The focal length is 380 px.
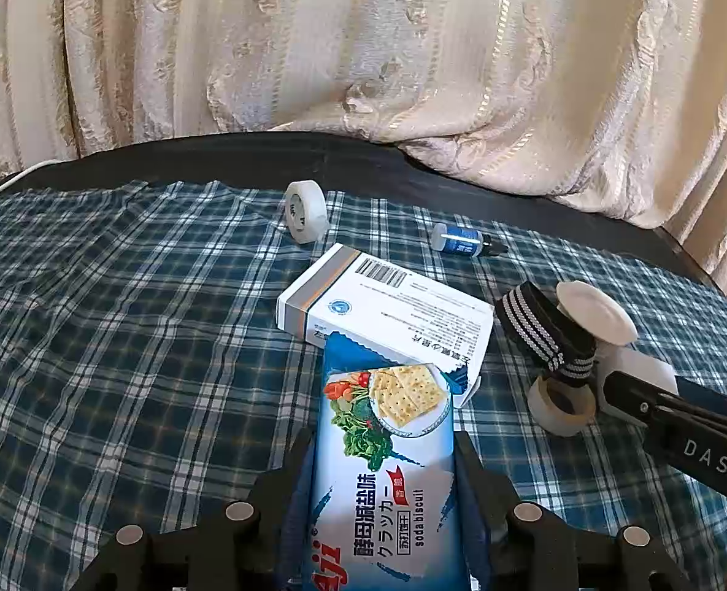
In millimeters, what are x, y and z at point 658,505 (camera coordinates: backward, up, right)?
(-128, -104, 154)

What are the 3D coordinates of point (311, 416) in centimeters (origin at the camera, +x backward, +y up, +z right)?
(-15.3, -5.1, -2.2)

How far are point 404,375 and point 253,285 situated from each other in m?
0.128

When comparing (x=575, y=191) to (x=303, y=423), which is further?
(x=575, y=191)

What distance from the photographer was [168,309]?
0.191m

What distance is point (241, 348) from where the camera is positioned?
0.177 metres

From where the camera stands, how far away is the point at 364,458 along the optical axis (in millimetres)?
100

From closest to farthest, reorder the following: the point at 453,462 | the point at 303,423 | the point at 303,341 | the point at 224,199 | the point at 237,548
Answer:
the point at 237,548 → the point at 453,462 → the point at 303,423 → the point at 303,341 → the point at 224,199

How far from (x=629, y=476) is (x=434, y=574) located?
139 mm

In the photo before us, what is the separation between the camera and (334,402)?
0.372 ft

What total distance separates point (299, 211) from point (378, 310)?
0.097 meters

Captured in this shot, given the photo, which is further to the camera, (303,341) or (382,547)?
(303,341)

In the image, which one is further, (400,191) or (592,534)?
(400,191)

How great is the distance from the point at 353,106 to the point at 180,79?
21.7cm

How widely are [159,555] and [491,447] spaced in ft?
0.459

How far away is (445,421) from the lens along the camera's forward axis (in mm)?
108

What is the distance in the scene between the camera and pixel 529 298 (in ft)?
0.595

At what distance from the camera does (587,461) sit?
0.150m

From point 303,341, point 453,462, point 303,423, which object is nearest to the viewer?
point 453,462

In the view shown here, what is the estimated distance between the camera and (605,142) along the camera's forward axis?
13.10 inches

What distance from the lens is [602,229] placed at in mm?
399

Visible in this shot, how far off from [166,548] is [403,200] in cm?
31.9

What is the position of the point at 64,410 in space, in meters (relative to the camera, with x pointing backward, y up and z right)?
(-0.131, -0.048, -0.143)
